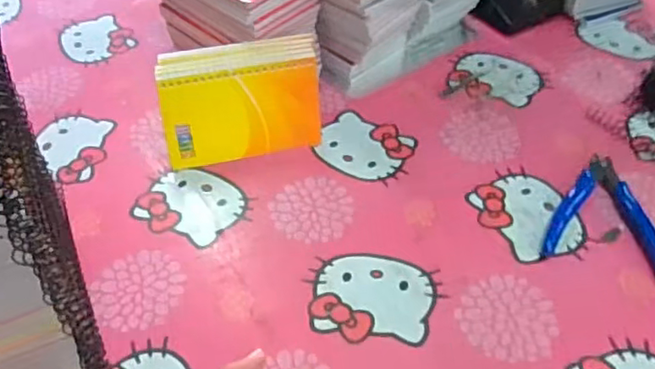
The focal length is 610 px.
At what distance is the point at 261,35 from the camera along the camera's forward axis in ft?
1.67

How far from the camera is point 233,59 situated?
0.48 metres

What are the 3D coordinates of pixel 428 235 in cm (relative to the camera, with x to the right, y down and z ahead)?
(7.6, 3.8, 47.8)

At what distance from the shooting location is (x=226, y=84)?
0.48 metres

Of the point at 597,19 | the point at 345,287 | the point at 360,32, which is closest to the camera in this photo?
the point at 345,287

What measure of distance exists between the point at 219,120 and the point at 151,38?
183 mm

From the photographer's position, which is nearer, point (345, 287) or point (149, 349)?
point (149, 349)

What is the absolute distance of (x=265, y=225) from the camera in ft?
1.56

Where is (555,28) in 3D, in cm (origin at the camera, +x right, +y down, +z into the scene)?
(23.8, -16.5, 66.3)

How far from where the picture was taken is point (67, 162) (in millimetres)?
498

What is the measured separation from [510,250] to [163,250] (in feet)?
0.85

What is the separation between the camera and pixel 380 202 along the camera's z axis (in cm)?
49.7

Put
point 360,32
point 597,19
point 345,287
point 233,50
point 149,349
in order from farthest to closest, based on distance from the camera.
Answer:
point 597,19 > point 360,32 > point 233,50 > point 345,287 > point 149,349

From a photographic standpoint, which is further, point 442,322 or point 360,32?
point 360,32

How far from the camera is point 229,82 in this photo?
0.48m

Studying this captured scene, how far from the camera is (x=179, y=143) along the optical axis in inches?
19.49

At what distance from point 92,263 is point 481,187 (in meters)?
0.31

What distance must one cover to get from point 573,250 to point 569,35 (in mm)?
280

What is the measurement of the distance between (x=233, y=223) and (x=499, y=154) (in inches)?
9.26

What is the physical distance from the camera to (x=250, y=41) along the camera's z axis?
505 millimetres

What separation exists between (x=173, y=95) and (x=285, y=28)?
0.12 meters

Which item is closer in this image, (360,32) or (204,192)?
(204,192)

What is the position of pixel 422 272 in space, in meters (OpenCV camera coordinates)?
(0.068, 0.064, 0.456)
